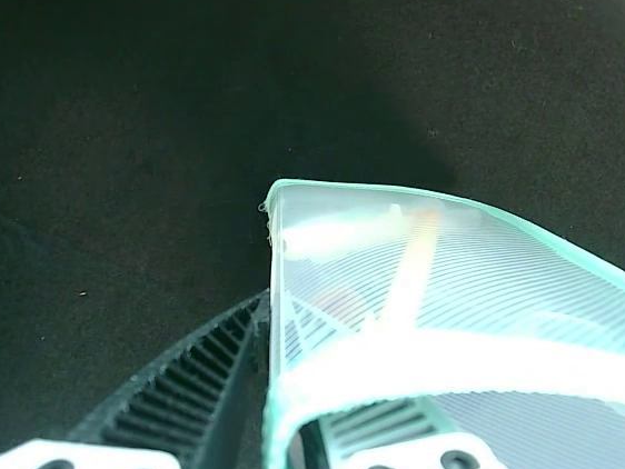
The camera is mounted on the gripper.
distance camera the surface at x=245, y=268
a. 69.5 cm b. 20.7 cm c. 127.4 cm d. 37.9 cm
b
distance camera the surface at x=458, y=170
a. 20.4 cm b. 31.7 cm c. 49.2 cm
a
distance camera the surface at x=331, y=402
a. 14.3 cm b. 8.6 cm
b
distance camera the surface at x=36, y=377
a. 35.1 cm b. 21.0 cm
b
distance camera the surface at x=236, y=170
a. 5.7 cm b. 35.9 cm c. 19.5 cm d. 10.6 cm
c
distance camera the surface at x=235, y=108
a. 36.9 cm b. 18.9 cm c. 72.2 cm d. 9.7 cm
b
